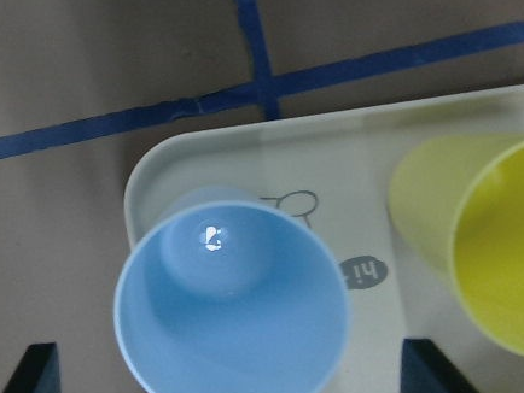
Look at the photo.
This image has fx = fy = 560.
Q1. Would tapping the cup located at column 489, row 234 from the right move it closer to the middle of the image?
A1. yes

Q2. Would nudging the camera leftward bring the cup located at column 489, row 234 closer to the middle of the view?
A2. no

